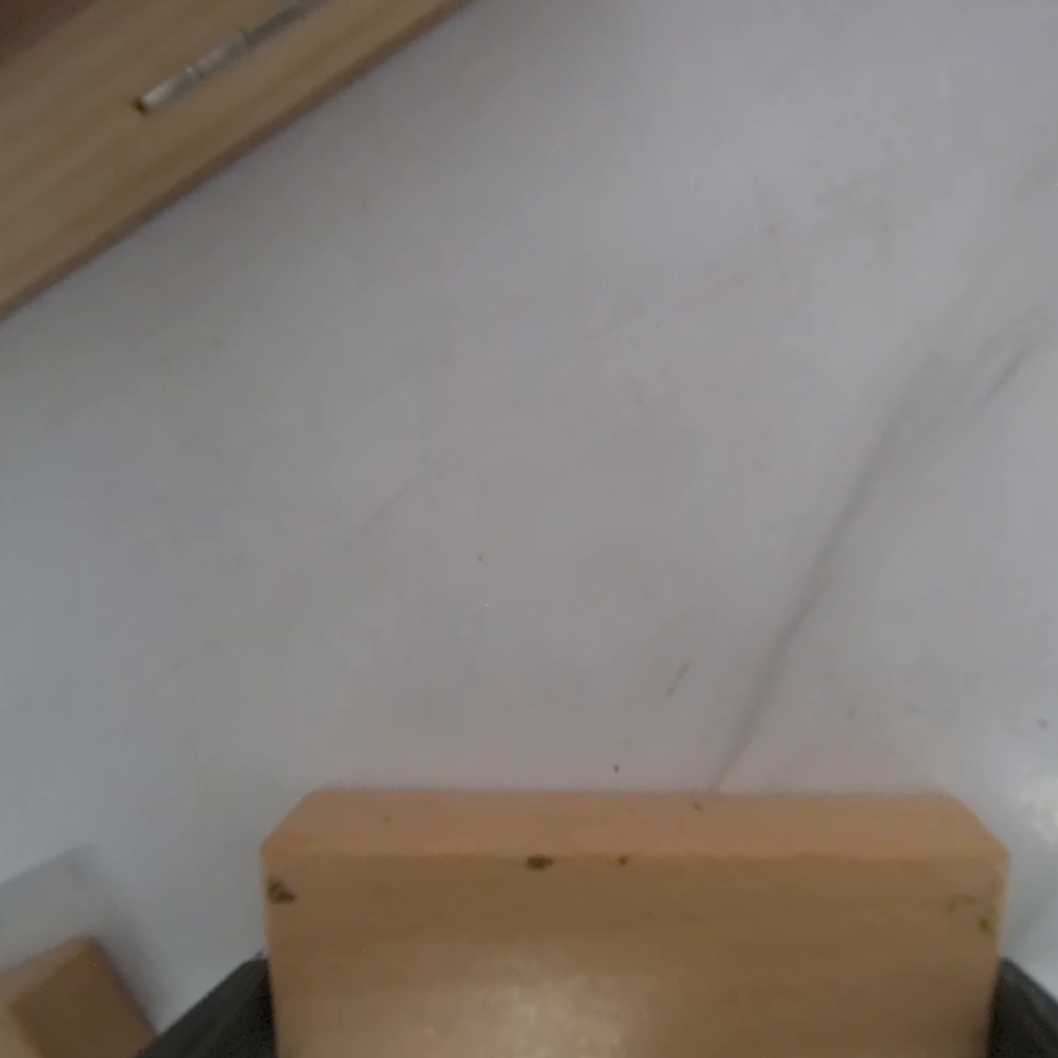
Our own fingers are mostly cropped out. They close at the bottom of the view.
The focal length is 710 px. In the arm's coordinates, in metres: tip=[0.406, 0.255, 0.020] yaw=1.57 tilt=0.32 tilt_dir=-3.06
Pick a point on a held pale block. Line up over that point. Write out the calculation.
Held pale block: at (629, 931)
Where the gripper would land: (624, 1008)
Error right in the image ≈ 0.001 m
Error up in the image ≈ 0.019 m
Image right, in the arm's axes = (cos(yaw), sin(yaw)) = (cos(1.57), sin(1.57)) = (0.001, 1.000)
Image up, in the arm's axes = (-sin(yaw), cos(yaw)) = (-1.000, 0.001)
Move = error right × image right + error up × image up = 0.001 × (0.001, 1.000) + 0.019 × (-1.000, 0.001) = (-0.019, 0.001) m
Target = tip + move = (0.406, 0.255) + (-0.019, 0.001) = (0.387, 0.256) m
Length of the move = √((-0.019)² + 0.001²) = 0.019 m
Lined up to begin with (within 0.02 m)? 0.019 < 0.02, so yes
